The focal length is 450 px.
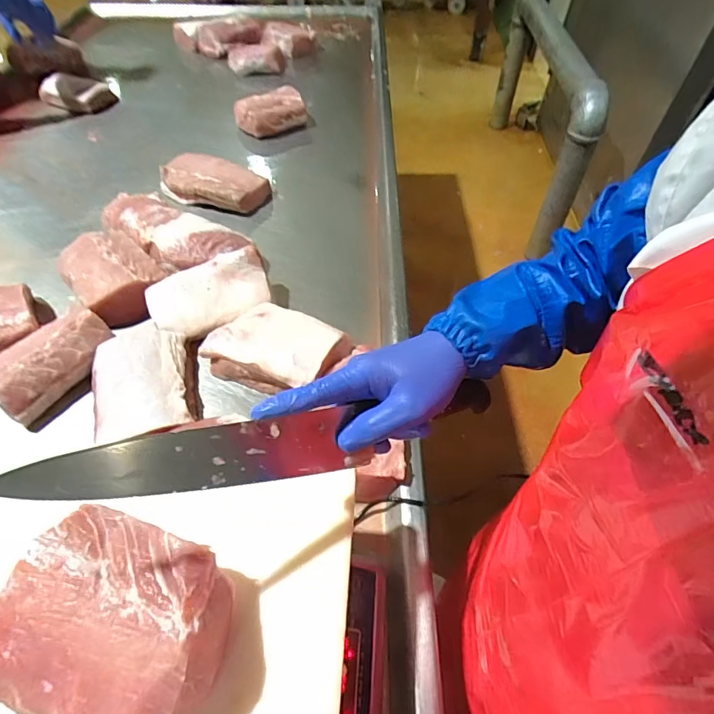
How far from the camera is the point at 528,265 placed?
37.0cm

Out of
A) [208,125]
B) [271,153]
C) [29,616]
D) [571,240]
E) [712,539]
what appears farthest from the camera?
[208,125]

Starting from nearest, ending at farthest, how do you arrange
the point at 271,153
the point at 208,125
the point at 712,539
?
the point at 712,539 → the point at 271,153 → the point at 208,125

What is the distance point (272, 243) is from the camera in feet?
2.806

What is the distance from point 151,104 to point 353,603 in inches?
53.09

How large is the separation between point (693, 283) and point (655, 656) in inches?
5.97

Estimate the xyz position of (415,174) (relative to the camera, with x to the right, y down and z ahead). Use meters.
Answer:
(0.301, -0.948, 2.330)

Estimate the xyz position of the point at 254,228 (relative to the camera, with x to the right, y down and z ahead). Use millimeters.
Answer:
(-200, -249, 874)

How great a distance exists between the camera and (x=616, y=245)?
13.42 inches

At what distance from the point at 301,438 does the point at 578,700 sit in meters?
0.215

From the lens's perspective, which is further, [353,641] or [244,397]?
[244,397]

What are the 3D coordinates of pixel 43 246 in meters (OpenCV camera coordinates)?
(-0.596, -0.211, 0.856)

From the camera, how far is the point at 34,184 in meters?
0.994

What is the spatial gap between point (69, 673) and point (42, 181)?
106.5cm

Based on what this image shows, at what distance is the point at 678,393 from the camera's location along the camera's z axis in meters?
0.182

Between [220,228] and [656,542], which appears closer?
[656,542]

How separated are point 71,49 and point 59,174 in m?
0.696

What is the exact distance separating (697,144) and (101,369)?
0.661m

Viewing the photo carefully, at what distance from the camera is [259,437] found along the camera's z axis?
31.7 cm

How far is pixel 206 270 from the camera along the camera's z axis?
698 millimetres

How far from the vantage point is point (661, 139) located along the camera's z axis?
144.3 cm

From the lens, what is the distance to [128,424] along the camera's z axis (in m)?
0.565

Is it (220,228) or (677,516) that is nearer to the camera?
(677,516)
